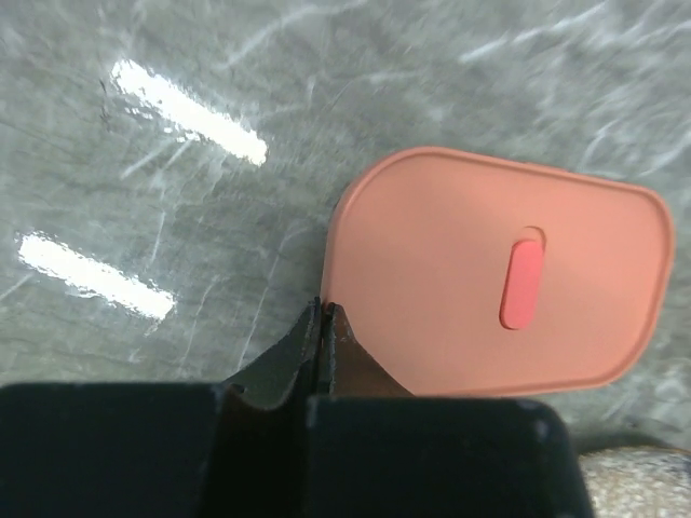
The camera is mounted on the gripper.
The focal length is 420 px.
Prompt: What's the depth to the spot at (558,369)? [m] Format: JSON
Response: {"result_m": 0.212}

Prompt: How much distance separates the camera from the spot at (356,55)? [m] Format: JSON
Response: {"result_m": 0.175}

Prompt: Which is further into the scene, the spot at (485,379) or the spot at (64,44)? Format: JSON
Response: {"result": "spot at (485,379)"}

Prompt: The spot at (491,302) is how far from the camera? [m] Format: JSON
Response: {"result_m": 0.187}

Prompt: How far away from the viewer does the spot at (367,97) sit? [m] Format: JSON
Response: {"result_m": 0.178}

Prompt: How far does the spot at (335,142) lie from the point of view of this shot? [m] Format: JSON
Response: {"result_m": 0.178}

